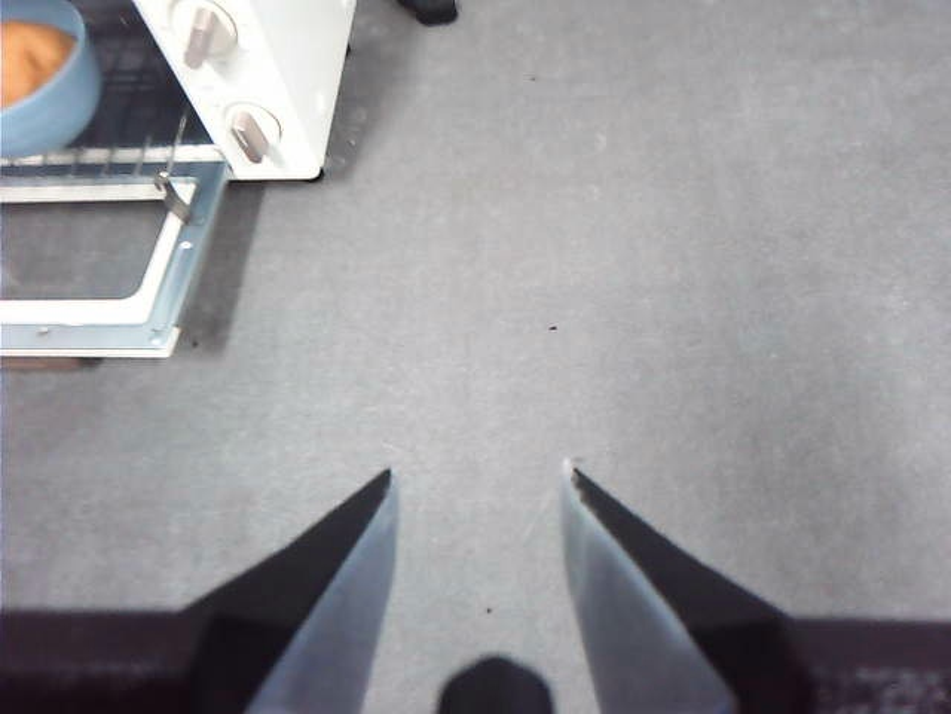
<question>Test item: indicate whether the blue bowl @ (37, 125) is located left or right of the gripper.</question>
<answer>left</answer>
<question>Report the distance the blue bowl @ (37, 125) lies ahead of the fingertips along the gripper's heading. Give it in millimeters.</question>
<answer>approx. 325 mm</answer>
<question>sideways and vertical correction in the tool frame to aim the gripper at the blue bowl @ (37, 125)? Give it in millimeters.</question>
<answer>left by 272 mm, up by 55 mm</answer>
